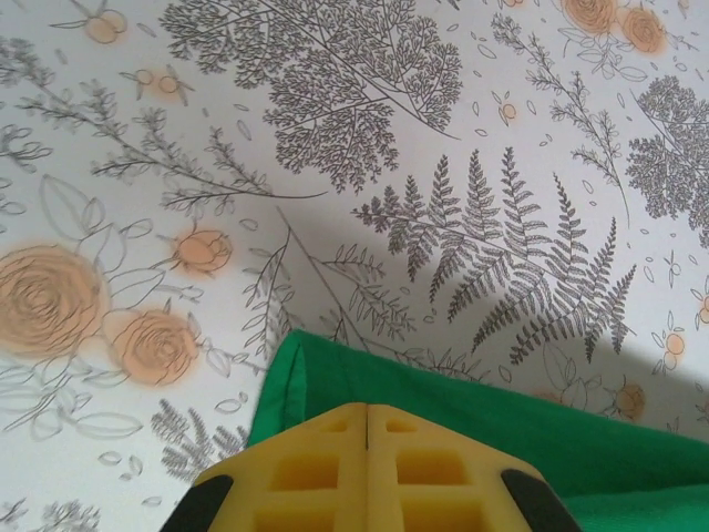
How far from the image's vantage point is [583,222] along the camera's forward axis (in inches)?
8.79

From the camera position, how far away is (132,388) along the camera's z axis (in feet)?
0.50

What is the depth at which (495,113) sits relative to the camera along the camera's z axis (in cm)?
21.4

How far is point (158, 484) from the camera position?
153 millimetres

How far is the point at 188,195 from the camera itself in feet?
0.55

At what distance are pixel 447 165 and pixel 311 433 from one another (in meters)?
0.15

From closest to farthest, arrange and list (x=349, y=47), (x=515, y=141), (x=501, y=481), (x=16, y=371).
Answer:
1. (x=501, y=481)
2. (x=16, y=371)
3. (x=349, y=47)
4. (x=515, y=141)

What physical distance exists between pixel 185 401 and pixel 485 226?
15.0 centimetres

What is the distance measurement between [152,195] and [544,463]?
0.644 ft

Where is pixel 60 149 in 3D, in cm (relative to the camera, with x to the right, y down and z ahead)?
(-10.8, -4.3, 15.5)

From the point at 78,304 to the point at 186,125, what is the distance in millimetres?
78

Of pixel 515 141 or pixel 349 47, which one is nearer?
pixel 349 47

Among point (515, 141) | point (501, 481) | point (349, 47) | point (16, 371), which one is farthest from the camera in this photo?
point (515, 141)

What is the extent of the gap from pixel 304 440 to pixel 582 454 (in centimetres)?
16.7

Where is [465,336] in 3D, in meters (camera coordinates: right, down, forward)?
(0.049, 0.032, 0.196)

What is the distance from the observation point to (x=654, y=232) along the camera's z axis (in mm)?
238

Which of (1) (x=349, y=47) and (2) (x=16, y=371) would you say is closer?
(2) (x=16, y=371)

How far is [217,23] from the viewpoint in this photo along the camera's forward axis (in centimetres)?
17.7

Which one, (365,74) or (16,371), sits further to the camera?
(365,74)

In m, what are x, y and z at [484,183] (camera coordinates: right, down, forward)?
(0.061, -0.040, 0.207)

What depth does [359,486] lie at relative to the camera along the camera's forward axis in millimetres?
61

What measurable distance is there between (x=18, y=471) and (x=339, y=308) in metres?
0.12

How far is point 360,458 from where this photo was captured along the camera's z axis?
6.8cm
